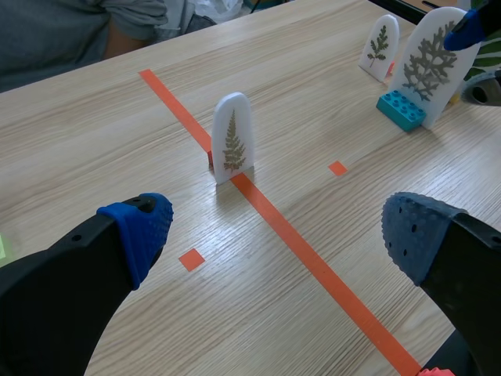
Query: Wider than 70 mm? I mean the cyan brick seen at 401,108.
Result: no
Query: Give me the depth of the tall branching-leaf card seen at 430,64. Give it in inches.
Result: 16.1
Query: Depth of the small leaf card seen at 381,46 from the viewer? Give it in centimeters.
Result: 48.5
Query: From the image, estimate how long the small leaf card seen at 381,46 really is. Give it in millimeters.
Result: 95
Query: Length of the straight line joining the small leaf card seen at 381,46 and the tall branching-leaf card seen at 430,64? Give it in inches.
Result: 4.0
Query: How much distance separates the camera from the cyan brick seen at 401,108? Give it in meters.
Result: 0.444
